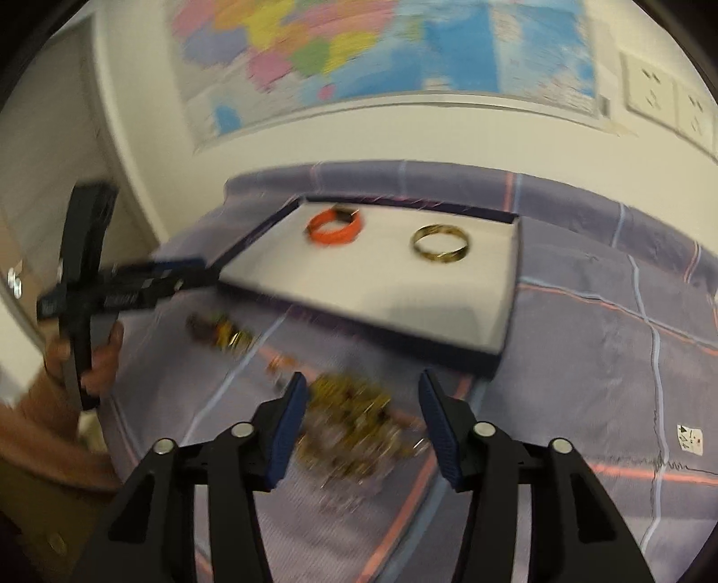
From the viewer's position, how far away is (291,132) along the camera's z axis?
0.44 m

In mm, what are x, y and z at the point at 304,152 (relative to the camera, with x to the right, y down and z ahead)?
(-110, -305, 461)

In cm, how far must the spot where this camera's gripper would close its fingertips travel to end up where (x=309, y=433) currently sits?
5.0

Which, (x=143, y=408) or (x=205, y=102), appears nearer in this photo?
(x=143, y=408)

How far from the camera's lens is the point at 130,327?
281 millimetres

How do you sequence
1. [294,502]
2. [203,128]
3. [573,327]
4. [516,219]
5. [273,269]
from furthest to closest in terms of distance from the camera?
1. [203,128]
2. [273,269]
3. [516,219]
4. [573,327]
5. [294,502]

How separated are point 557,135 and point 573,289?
0.709 ft

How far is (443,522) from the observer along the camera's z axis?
108mm

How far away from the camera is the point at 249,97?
408 millimetres

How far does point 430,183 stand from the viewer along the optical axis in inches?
14.28

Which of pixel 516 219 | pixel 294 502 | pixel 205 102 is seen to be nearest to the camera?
pixel 294 502

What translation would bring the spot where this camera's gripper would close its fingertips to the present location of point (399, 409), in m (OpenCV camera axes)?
(0.023, 0.026, 0.034)

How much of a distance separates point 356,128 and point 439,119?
14.1 centimetres

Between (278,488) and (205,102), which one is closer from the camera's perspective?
(278,488)

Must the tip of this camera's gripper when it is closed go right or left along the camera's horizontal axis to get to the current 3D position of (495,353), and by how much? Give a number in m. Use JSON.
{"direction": "right", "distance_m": 0.075}

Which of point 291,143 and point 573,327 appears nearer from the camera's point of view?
point 573,327

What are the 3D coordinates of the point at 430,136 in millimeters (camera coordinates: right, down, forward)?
(101, -253, 333)

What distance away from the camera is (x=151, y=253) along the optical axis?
1136 mm

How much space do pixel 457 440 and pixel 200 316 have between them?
0.930ft

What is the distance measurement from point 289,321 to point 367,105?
35.0 centimetres

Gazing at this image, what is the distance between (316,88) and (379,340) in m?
0.44

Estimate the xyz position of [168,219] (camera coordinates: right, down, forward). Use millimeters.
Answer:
(-938, -441, 1048)

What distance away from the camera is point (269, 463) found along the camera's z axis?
66mm

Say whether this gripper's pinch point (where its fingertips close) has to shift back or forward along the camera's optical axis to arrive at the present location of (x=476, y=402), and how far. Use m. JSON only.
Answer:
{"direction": "forward", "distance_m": 0.025}

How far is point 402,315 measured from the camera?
0.22m

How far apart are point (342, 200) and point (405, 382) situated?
0.860 ft

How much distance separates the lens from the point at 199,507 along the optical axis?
0.12 m
